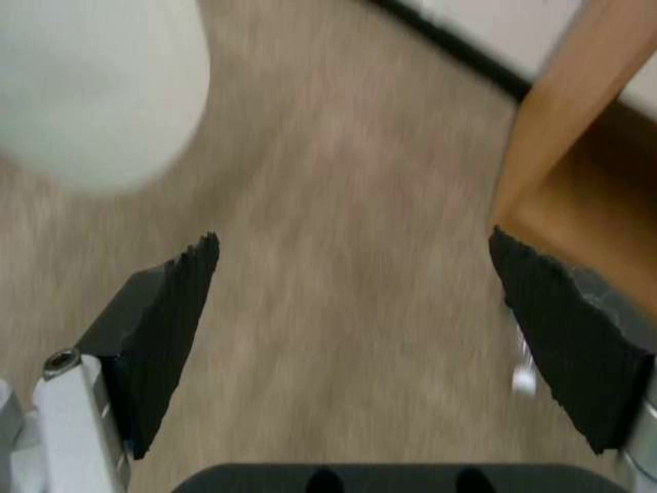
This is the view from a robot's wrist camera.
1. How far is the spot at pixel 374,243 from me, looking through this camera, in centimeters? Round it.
61 centimeters
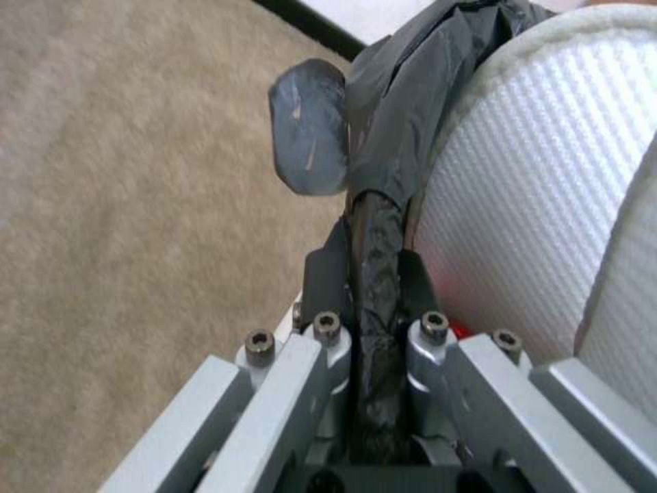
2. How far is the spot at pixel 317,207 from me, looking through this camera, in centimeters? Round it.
65 centimeters
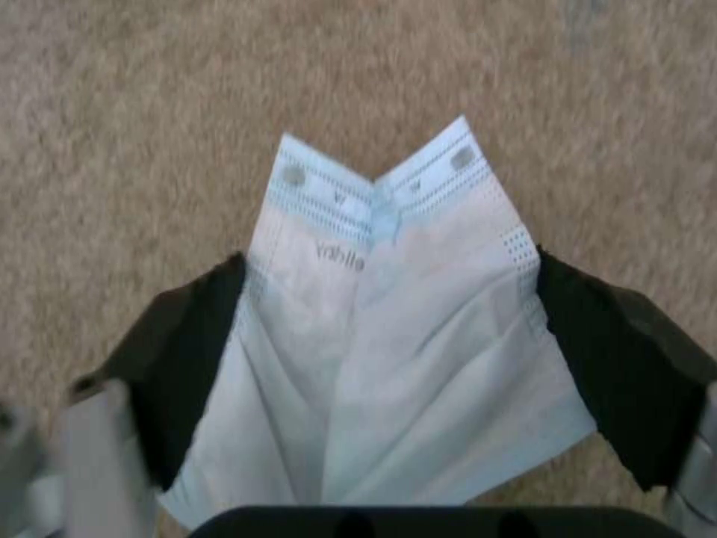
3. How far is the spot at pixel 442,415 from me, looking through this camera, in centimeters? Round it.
11 centimeters
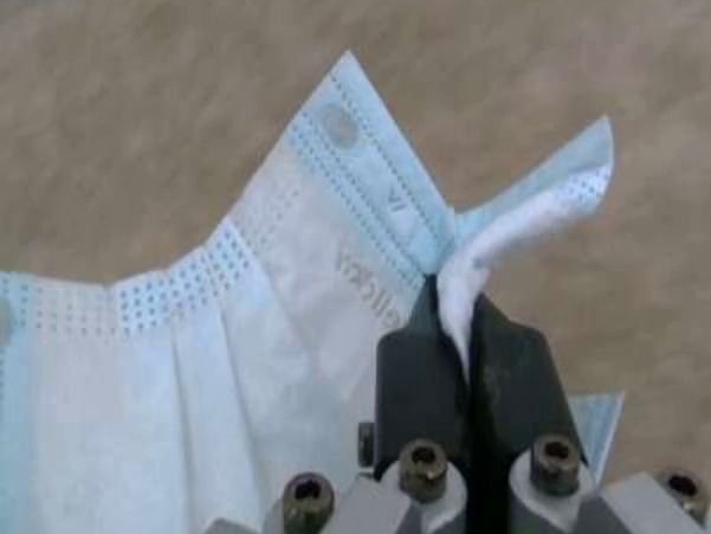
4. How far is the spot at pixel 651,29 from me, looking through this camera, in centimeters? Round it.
41 centimeters
